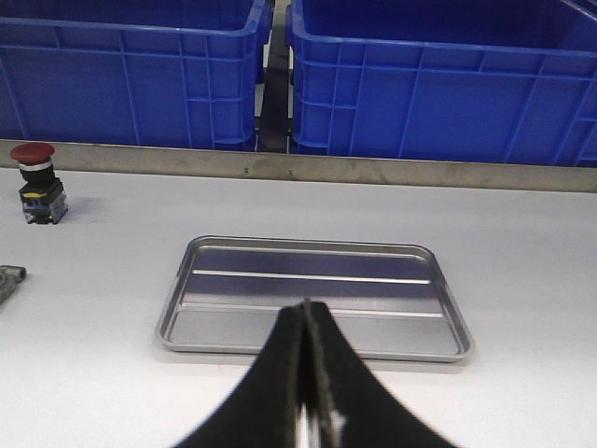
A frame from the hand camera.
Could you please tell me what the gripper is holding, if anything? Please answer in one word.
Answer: Nothing
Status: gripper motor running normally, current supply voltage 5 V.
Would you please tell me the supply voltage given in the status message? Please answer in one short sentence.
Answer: The supply voltage is 5 V.
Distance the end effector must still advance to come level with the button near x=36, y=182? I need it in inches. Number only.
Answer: 13.3
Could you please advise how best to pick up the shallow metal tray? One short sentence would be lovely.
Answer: Grip it firmly by its raised rim and keep it level as you lift.
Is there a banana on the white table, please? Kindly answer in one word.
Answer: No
